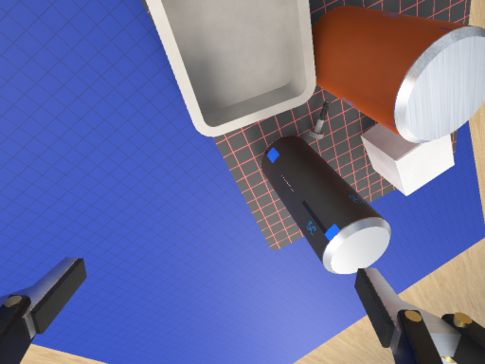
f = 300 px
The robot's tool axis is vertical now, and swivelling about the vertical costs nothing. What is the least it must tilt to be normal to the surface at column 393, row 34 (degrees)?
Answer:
90 degrees.
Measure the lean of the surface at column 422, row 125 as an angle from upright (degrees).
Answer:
90 degrees.
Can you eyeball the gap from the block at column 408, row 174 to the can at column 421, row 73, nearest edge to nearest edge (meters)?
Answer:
0.068 m.
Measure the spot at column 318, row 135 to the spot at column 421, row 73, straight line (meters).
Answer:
0.139 m.
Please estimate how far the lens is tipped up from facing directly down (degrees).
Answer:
38 degrees.
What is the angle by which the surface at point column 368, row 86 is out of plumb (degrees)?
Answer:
0 degrees.
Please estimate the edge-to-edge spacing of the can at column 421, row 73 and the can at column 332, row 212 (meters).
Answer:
0.051 m.
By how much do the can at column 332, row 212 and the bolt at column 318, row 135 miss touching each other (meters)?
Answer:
0.007 m.
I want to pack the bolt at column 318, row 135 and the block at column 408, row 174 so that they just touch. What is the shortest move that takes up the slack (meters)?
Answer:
0.052 m.
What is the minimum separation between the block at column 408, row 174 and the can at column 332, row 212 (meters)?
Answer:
0.062 m.
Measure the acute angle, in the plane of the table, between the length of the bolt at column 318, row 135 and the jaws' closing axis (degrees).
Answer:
79 degrees.
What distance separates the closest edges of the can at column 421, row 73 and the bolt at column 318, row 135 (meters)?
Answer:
0.011 m.
